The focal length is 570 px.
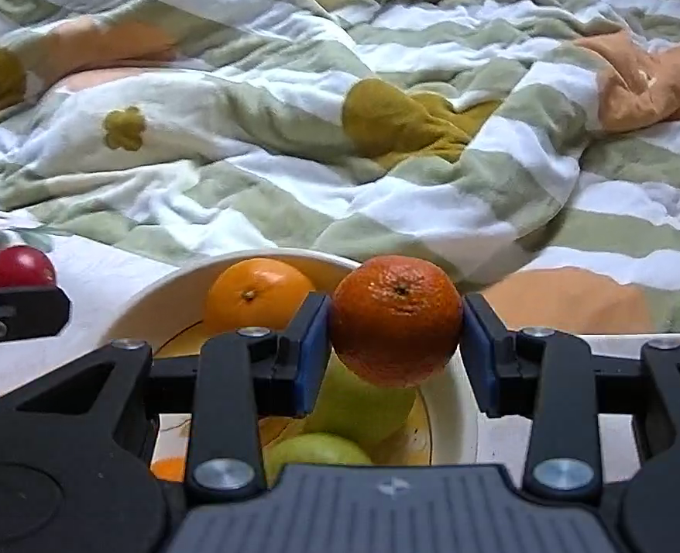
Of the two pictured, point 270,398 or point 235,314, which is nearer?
point 270,398

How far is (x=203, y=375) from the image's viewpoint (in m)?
0.090

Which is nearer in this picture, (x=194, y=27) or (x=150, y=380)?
(x=150, y=380)

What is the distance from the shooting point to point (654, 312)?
17.29 inches

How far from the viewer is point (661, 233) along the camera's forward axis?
53.9cm

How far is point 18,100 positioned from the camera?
2.788 feet

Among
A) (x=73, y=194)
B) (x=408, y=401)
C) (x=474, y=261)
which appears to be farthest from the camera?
(x=73, y=194)

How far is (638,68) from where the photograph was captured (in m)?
0.663

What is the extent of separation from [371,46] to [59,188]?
0.501m

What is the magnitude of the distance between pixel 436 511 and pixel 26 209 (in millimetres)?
772

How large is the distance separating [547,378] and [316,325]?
0.177 ft

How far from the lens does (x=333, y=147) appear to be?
26.32 inches

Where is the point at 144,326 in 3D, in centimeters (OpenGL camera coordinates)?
(-10.6, -3.0, -30.2)

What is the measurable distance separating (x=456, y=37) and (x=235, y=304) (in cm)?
69.3

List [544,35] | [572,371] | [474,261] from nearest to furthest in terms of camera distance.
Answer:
[572,371] → [474,261] → [544,35]

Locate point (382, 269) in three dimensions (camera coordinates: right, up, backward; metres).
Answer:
(0.010, 0.002, -0.132)

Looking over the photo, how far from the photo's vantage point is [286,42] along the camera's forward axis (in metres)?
0.784

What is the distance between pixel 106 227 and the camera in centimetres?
65.3

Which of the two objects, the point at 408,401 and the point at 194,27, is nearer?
the point at 408,401

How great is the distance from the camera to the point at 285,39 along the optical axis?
2.582 ft

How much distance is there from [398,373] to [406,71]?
2.306 feet

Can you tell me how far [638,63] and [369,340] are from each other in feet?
2.416

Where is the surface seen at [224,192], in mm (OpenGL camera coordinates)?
(-134, 94, -659)
